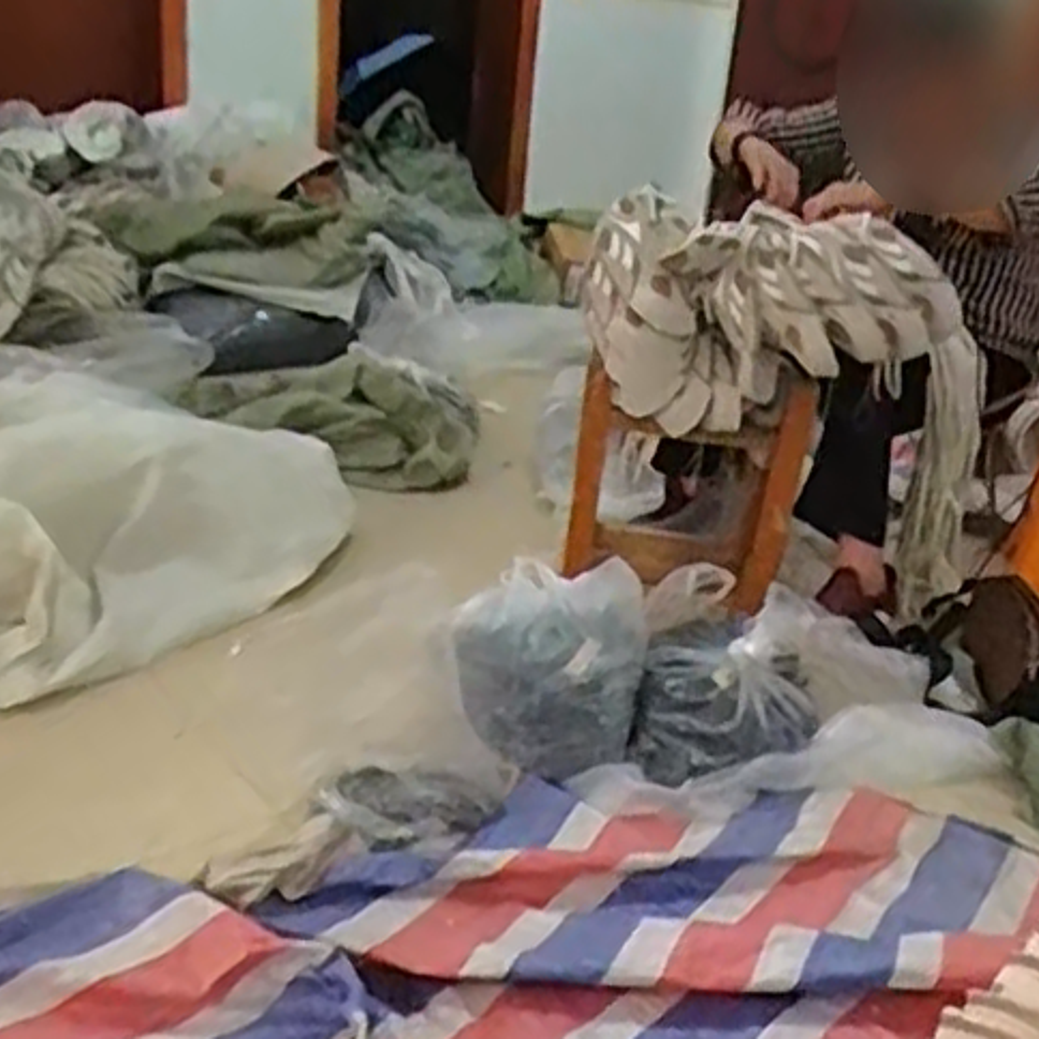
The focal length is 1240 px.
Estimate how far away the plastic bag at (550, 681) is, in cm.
148.4
